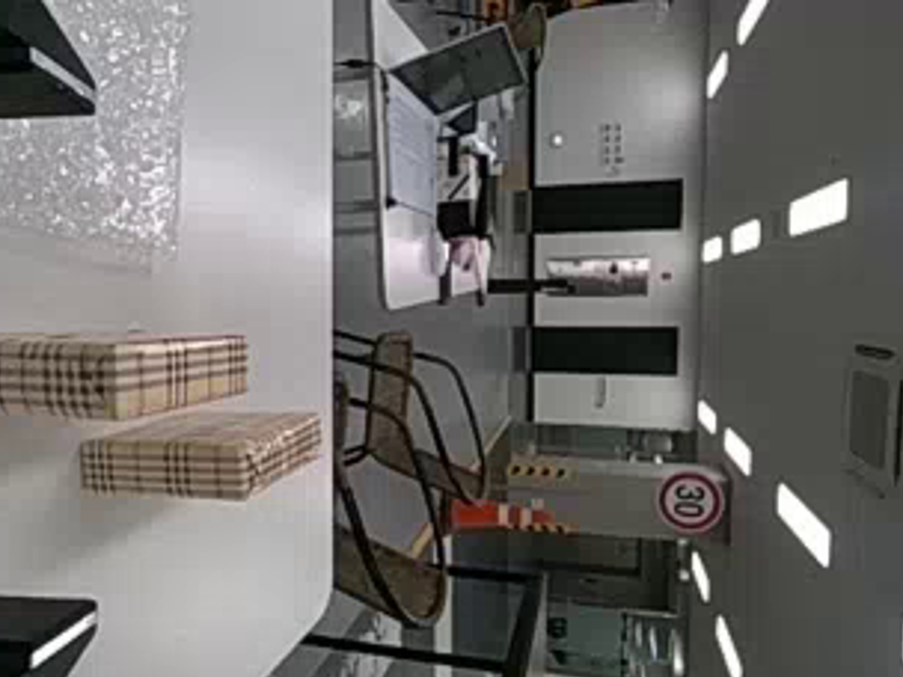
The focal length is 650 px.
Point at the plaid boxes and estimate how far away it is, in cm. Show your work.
Position in the image: (84, 372)
Opposite edges: (80, 417), (82, 336)
Apparent size = sqrt((82 - 80)^2 + (417 - 336)^2) = 81 px
Physical size: about 3.1 cm
Distance from the camera = focal length * physical size / apparent size = 650 * 3.1 / 81 = 24.9 cm
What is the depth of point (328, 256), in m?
0.701
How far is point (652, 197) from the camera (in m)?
9.248
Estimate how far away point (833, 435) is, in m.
4.386
